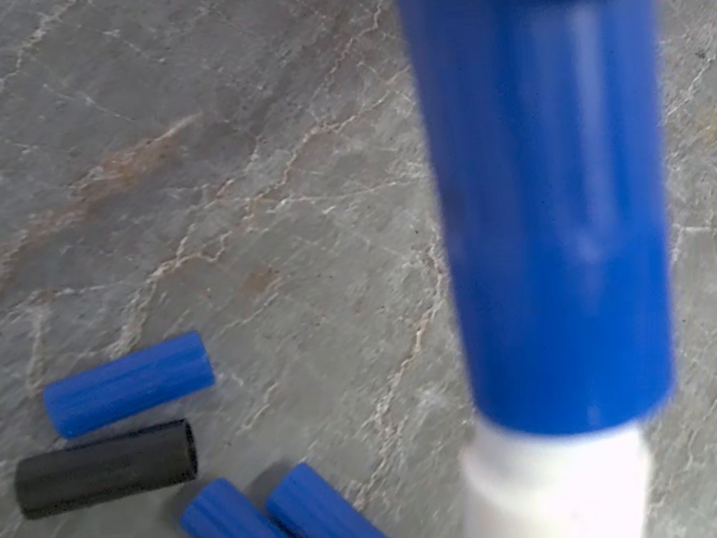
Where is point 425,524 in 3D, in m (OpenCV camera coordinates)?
(0.018, 0.063, 0.170)

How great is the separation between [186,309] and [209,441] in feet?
0.115

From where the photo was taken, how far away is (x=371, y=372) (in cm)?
18.7

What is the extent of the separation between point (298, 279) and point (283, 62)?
74mm

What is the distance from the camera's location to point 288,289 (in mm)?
196

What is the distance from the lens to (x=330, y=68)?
231 millimetres

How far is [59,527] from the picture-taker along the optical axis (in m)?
0.169

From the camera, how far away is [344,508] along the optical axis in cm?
16.1

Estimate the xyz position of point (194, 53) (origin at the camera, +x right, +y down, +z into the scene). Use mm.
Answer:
(-48, -63, 229)

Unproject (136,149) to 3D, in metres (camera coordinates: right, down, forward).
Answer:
(-0.060, -0.032, 0.213)

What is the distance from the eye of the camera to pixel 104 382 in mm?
171

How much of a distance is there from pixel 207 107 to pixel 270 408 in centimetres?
9.2

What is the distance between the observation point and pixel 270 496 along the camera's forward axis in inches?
6.41

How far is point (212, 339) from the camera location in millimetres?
189

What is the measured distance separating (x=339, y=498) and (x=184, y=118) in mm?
118

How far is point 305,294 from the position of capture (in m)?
0.196
